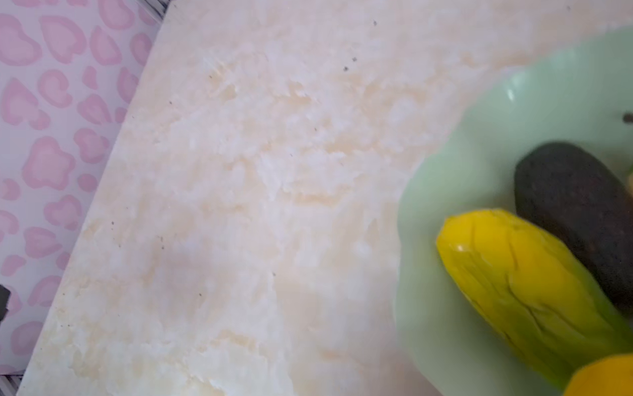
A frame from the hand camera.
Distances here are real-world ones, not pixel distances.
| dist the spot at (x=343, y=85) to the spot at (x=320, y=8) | 4.9 inches. |
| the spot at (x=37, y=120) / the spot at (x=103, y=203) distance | 7.6 inches. |
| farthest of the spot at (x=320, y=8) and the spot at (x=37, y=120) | The spot at (x=37, y=120). |
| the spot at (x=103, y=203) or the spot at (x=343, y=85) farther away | The spot at (x=103, y=203). |
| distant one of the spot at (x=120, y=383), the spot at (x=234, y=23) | The spot at (x=234, y=23). |
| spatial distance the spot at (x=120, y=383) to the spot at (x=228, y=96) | 14.3 inches. |
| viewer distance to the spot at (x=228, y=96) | 18.1 inches. |
